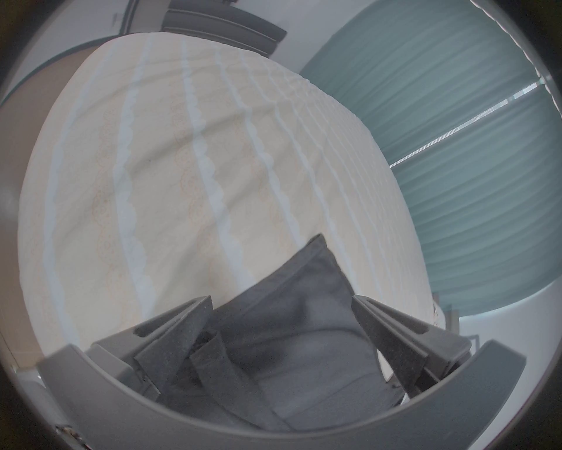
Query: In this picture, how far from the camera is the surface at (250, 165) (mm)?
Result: Approx. 168mm
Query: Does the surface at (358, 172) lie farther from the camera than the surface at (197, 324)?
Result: Yes
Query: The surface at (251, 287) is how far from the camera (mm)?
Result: Approx. 125mm
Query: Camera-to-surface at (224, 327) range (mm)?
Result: Approx. 99mm
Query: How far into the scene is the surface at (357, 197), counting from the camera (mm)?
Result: Approx. 313mm
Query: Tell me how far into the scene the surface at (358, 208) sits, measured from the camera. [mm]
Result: Approx. 297mm
